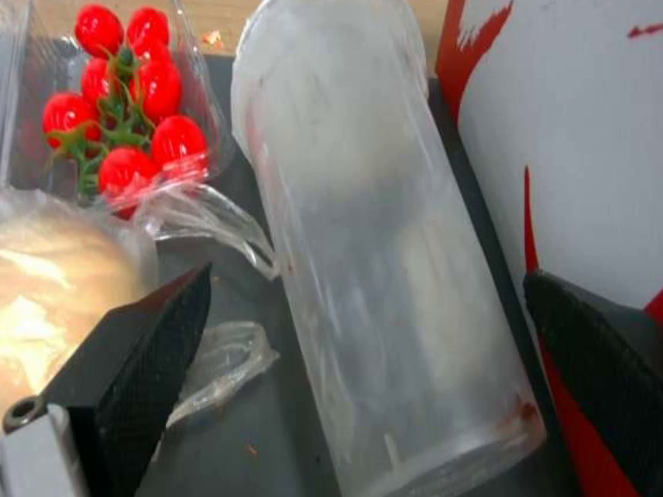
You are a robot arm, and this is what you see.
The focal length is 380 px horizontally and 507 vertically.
The spot at pixel (466,83) lies at roughly 20.9 centimetres from the camera.
The spot at pixel (559,190) lies at roughly 12.4 centimetres from the camera.
The spot at pixel (310,11) lies at roughly 14.8 centimetres from the camera.
The spot at pixel (535,156) lies at roughly 13.6 centimetres from the camera.
The spot at pixel (67,423) lies at roughly 6.5 centimetres from the camera.
The spot at pixel (334,159) lies at roughly 12.8 centimetres from the camera.
